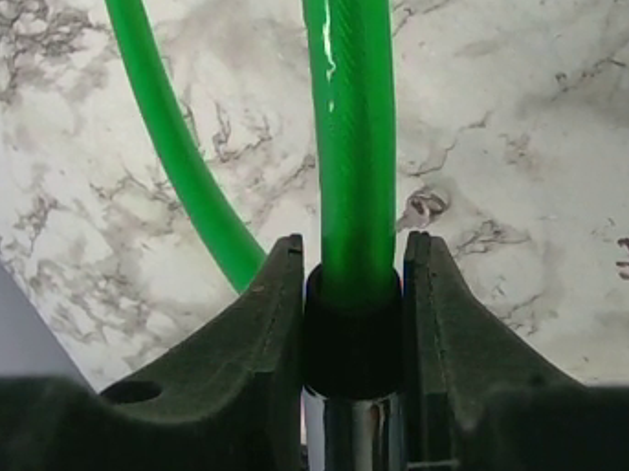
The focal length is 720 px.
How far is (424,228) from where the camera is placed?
313mm

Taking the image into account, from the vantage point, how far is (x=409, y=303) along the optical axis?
12.2 cm

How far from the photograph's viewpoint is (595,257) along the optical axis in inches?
10.40

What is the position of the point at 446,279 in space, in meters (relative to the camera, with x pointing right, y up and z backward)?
(0.021, -0.007, -0.115)

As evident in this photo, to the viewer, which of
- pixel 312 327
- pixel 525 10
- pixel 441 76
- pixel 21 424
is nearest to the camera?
pixel 21 424

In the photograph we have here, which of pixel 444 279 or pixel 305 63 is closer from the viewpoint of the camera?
pixel 444 279

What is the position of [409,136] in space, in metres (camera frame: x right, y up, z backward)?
(0.039, 0.041, -0.291)

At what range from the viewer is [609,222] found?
0.251 metres

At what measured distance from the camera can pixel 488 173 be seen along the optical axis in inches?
10.82

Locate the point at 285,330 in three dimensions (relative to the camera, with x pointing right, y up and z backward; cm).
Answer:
(-0.4, -1.3, -10.4)

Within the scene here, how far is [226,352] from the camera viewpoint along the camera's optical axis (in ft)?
0.302

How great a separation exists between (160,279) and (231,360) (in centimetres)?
42.8

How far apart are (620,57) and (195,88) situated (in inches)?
8.64

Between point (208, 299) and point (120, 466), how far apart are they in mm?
435

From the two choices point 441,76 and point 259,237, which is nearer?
point 441,76

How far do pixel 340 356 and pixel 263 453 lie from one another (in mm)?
44

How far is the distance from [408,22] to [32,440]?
24.2cm

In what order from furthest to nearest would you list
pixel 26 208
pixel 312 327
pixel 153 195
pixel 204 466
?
pixel 26 208, pixel 153 195, pixel 312 327, pixel 204 466

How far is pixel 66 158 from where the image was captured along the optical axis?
1.634 ft

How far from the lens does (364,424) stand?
5.40 inches

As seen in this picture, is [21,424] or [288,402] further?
[288,402]

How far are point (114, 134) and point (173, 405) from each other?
0.391 metres

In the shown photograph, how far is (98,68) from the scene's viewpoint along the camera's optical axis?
415mm
